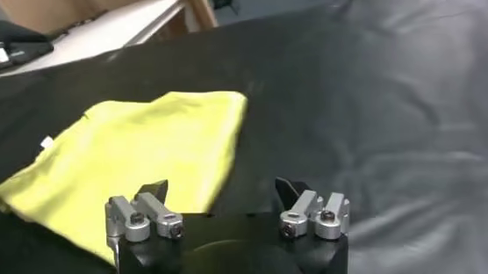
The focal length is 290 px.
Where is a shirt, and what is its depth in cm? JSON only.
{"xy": [147, 148], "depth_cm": 32.8}
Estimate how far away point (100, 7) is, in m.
1.718
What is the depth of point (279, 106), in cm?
33.1
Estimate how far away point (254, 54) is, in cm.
45.5
